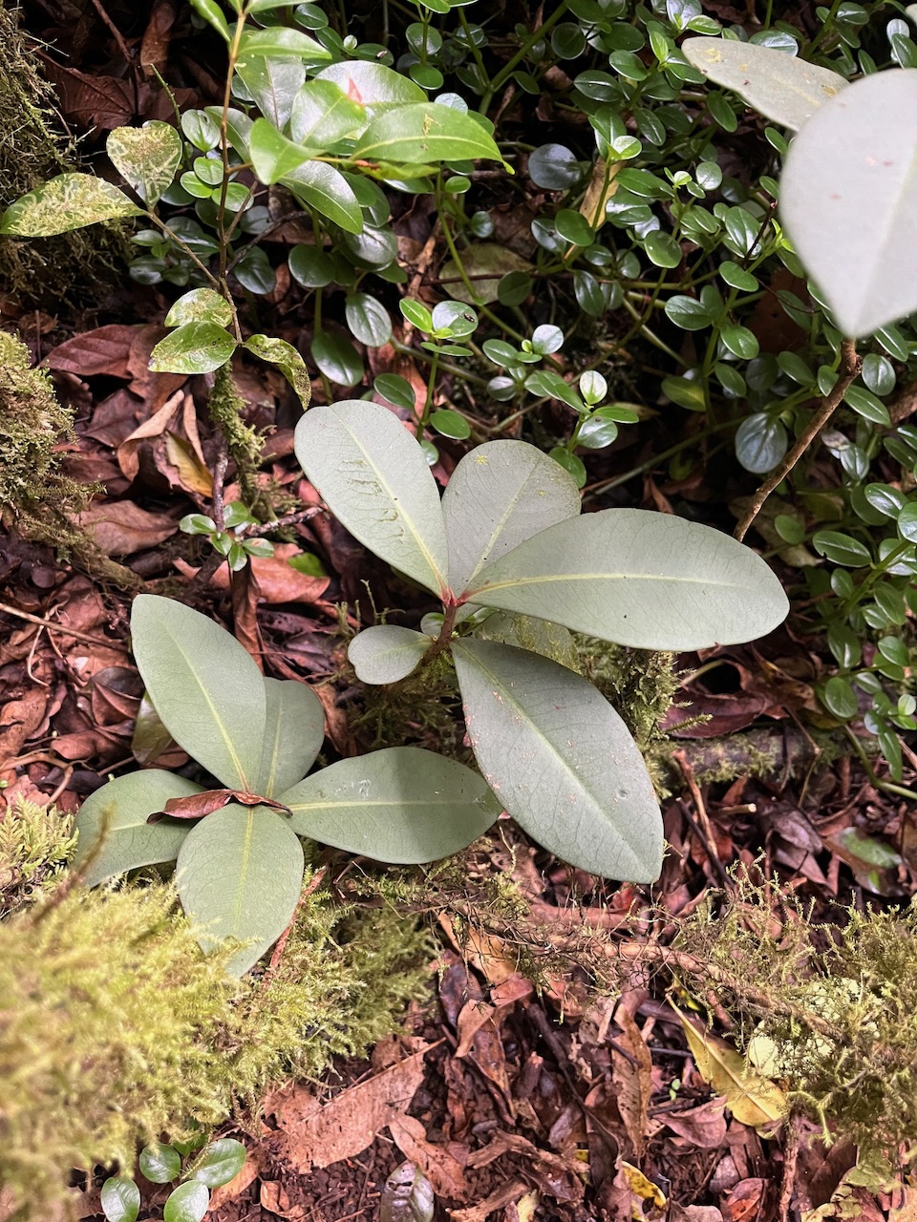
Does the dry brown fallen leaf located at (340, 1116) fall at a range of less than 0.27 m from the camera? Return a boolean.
False
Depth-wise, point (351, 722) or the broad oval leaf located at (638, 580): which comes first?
The broad oval leaf located at (638, 580), I think.
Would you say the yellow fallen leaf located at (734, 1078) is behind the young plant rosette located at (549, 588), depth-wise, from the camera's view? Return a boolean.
True
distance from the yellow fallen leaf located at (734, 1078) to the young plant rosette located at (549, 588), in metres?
Close to 0.260 m.
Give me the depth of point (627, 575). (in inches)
Around 12.2 in.
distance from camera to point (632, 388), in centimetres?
Roughly 50.8 cm.
